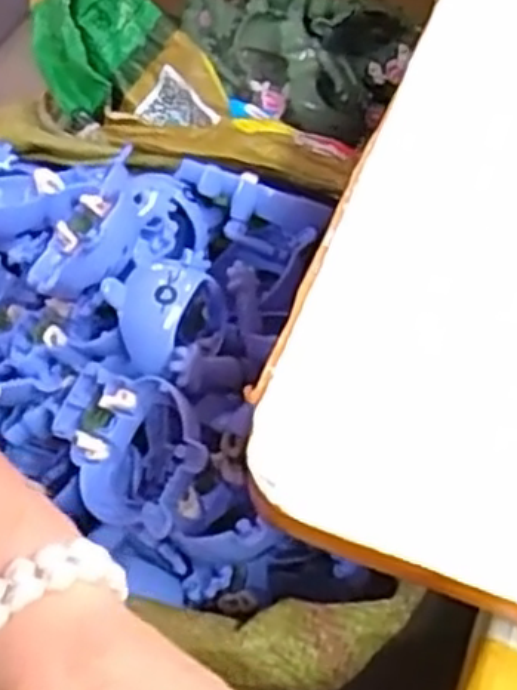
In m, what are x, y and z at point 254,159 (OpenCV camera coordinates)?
(-0.002, -0.102, 0.490)

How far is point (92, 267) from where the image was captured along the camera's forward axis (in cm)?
40.2

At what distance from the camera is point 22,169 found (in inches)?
20.72

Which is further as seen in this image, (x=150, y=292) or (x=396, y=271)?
(x=396, y=271)

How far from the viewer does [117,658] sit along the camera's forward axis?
203 millimetres

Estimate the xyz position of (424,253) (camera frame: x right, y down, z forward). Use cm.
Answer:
(10.3, -5.7, 55.7)

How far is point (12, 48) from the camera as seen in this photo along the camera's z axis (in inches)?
50.87

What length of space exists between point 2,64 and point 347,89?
0.877 m

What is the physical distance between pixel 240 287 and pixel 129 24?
0.220 metres

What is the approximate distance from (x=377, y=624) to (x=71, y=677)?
0.527 ft

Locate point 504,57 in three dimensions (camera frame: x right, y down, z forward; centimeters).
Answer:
(14.4, -16.9, 51.2)

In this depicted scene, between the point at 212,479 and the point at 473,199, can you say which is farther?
the point at 473,199

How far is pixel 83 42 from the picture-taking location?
54.9 centimetres

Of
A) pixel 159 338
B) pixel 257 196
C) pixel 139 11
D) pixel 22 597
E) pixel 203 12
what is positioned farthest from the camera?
pixel 203 12

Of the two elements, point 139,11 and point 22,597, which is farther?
point 139,11

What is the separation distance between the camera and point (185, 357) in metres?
0.400

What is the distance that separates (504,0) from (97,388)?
30.2 centimetres

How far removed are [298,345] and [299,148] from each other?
116mm

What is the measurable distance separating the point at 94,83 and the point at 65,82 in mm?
22

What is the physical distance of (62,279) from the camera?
0.404 m

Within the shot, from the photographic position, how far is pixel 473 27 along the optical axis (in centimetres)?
46.3

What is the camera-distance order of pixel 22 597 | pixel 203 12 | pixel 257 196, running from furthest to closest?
pixel 203 12
pixel 257 196
pixel 22 597

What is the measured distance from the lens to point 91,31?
0.548 m
